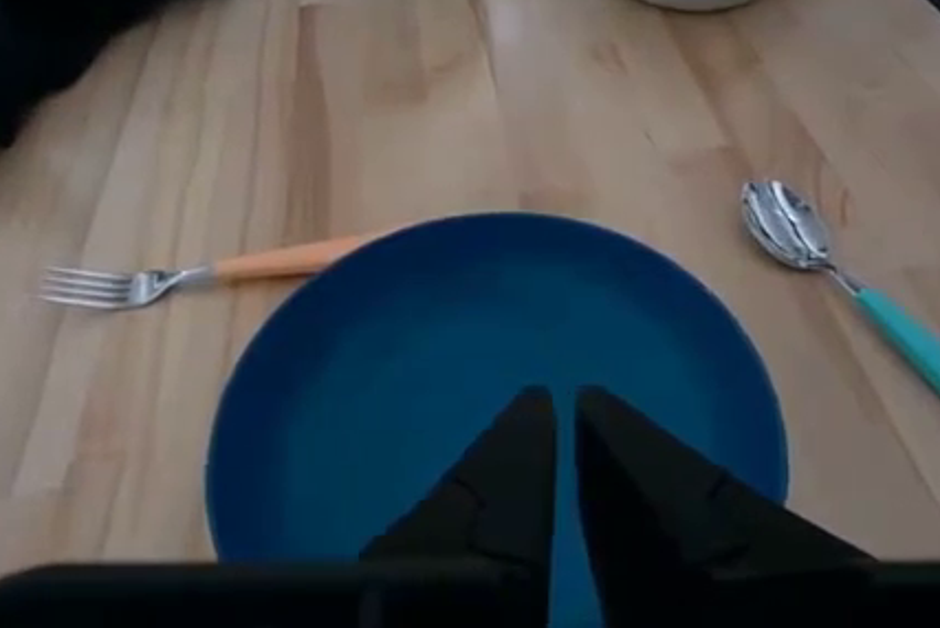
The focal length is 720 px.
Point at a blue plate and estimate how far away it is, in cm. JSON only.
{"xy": [487, 305], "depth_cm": 32.3}
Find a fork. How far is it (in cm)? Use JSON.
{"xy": [71, 287], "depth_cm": 36.9}
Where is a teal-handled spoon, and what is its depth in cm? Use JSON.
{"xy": [787, 228], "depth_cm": 36.1}
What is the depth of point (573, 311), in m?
0.32
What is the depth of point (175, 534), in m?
0.27
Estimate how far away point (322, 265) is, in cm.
35.6
